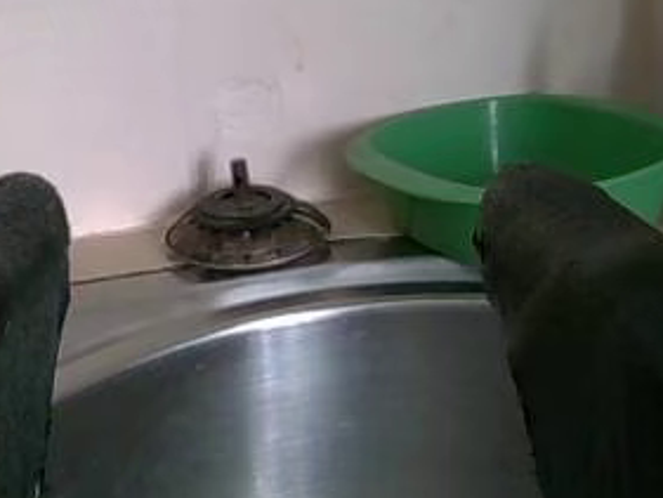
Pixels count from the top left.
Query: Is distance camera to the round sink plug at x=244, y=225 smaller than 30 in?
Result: yes
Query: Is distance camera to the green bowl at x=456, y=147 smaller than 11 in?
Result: no
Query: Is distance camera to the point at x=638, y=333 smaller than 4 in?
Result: yes
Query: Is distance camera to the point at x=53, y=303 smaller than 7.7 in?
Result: yes
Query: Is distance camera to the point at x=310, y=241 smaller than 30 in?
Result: yes
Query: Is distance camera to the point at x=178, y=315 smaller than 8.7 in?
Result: no
